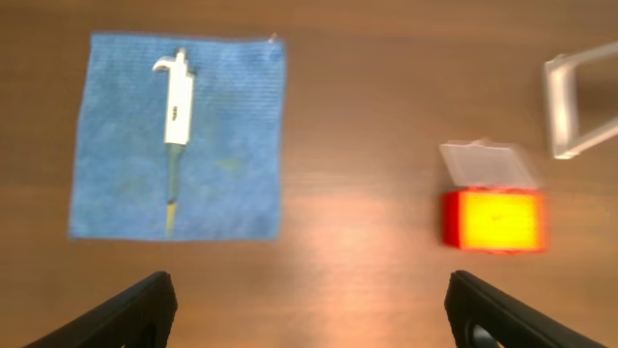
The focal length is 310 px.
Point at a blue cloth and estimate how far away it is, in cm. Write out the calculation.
Pixel: (228, 193)
Opposite edges: (78, 134), (279, 142)
Apparent size = √((279 - 78)² + (142 - 134)²) = 201 px
Actual size ≈ 29.4 cm
Depth = focal length × actual size / apparent size = 310 × 29.4 / 201 = 45.3 cm
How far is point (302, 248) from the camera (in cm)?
46.4
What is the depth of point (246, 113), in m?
0.48
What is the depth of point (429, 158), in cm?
49.9
